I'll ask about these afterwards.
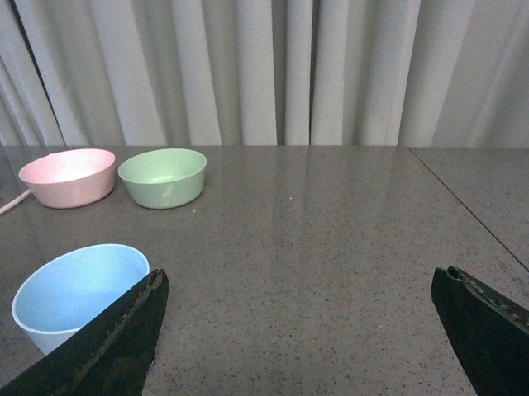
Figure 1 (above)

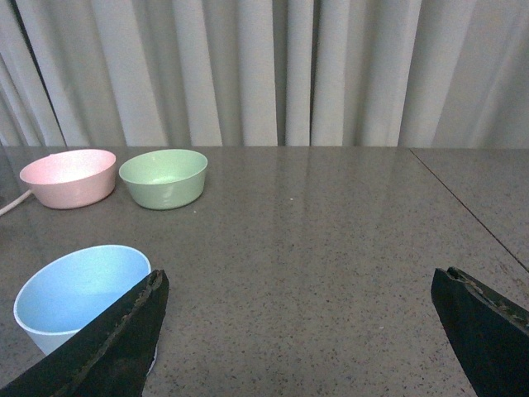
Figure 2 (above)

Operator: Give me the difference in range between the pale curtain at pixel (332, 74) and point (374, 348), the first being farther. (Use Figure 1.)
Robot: About 12.6 inches.
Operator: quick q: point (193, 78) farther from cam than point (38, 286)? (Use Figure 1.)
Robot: Yes.
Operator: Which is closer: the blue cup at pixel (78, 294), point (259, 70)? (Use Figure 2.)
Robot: The blue cup at pixel (78, 294).
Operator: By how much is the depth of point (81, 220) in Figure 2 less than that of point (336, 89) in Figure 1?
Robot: 6.8 inches.
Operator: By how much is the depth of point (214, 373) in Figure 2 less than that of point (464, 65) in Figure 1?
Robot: 13.5 inches.
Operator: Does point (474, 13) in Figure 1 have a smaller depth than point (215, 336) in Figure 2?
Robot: No.
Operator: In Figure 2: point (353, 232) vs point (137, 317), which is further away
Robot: Point (353, 232).
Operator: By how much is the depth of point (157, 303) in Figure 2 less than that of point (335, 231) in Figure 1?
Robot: 12.0 inches.
